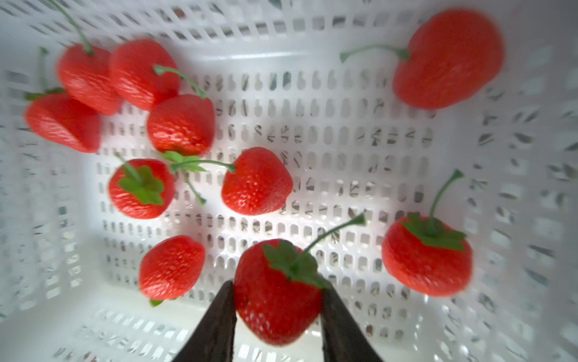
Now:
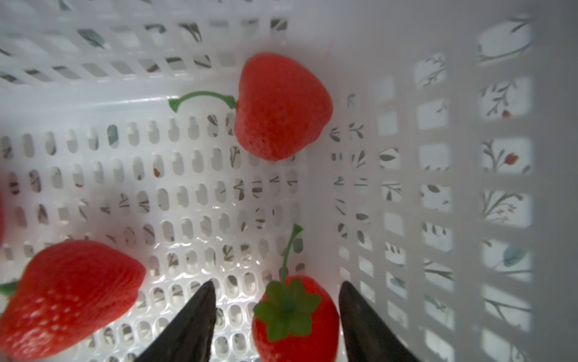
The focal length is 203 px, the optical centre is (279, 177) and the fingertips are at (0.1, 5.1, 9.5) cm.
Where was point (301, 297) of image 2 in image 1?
[441, 231]
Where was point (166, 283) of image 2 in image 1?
[303, 200]
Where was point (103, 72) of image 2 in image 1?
[285, 29]
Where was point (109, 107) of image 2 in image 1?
[289, 57]
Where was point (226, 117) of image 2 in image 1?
[376, 73]
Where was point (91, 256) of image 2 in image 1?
[274, 160]
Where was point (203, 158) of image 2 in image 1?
[351, 105]
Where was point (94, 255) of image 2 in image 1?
[275, 160]
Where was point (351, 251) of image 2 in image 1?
[484, 202]
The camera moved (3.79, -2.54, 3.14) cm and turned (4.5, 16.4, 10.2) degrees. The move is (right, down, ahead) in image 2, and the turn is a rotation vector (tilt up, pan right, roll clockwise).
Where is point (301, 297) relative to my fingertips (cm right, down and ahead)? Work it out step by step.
Same point in image 1: (441, 231)
Lens distortion: small
With the camera's turn undone = (441, 231) rotated by (-4.5, -16.4, -10.2) degrees = (371, 217)
Parallax in y = 217 - 297 = -80 px
Pixels from centre = 217 - 177 = 40 px
Depth = (focal length * move down - pixels from centre * move ahead) / parallax = (203 * (-2.54) - 40 * 3.14) / (-80) = (-515.62 - 125.6) / (-80) = -641.22 / (-80) = 8.0 cm
Right of the camera: about 0.8 cm
Down from the camera: about 4.4 cm
From the fingertips = (right, down, depth) - fingertips = (0.8, 4.4, 8.0) - (0.1, 5.1, 9.5) = (0.7, -0.7, -1.5) cm
Between the fingers? maybe
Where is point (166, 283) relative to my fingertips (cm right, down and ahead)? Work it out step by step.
Same point in image 1: (303, 200)
Lens distortion: small
With the camera's turn undone = (303, 200) rotated by (-4.5, -16.4, -10.2) degrees = (250, 217)
Parallax in x = 250 - 166 = 84 px
Pixels from centre = 250 - 279 = -29 px
Depth = (focal length * move right - pixels from centre * move ahead) / parallax = (203 * 3.79 - (-29) * 3.14) / 84 = (769.37 - (-91.06)) / 84 = 860.43 / 84 = 10.2 cm
Right of the camera: about -5.7 cm
Down from the camera: about 5.0 cm
From the fingertips = (right, down, depth) - fingertips = (-5.7, 5.0, 10.2) - (0.1, 5.1, 9.5) = (-5.8, -0.1, 0.7) cm
Between the fingers? no
